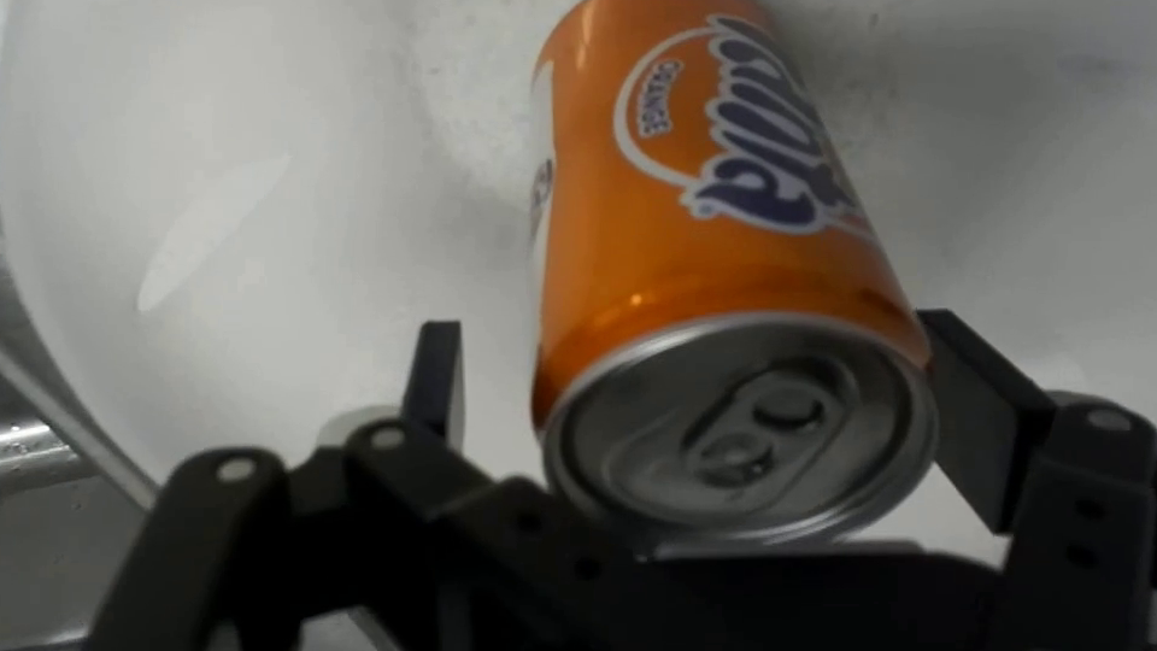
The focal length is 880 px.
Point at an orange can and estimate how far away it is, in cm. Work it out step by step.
Pixel: (693, 159)
Edge pixels: (536, 257), (886, 257)
Size in pixels = 886 - 536 = 350 px
Actual size ~ 5.2 cm
Depth = focal length * actual size / size in pixels = 880 * 5.2 / 350 = 13.1 cm
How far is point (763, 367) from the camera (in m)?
0.119
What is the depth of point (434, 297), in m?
0.229
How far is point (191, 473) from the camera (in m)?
0.108
